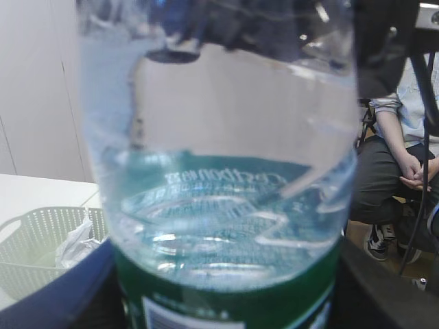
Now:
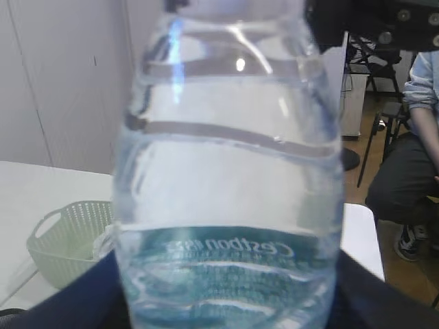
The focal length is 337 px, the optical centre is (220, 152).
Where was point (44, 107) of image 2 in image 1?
[6, 112]
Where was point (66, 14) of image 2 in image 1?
[31, 16]
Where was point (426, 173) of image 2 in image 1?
[392, 173]
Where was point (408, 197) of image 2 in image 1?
[375, 198]
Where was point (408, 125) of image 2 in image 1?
[374, 129]
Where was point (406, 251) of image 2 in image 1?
[375, 250]
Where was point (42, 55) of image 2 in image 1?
[4, 57]
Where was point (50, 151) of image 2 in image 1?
[13, 158]
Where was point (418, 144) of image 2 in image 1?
[384, 146]
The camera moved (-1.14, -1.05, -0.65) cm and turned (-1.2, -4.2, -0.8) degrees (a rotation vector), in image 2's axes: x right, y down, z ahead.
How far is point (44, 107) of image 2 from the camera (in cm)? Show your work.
Same point in image 1: (6, 112)
Lens distortion: small
With the camera's turn undone = (6, 112) rotated by (1.2, 4.2, 0.8) degrees = (39, 104)
Disparity in x = 39 - 44 = -5 px, too small to triangulate
Depth by eye ≈ 127.4 cm
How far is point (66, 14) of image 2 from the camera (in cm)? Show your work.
Same point in image 1: (31, 16)
Lens distortion: small
With the camera's turn undone = (31, 16) rotated by (1.2, 4.2, 0.8) degrees = (63, 11)
Disparity in x = 63 - 66 = -3 px, too small to triangulate
Depth by eye ≈ 130.4 cm
